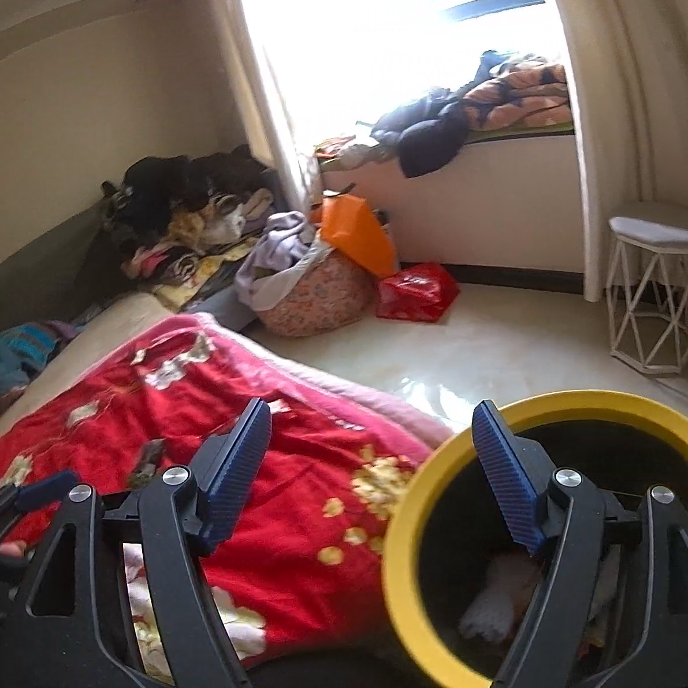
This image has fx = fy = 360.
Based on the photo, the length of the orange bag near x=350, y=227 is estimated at 1.3 feet.
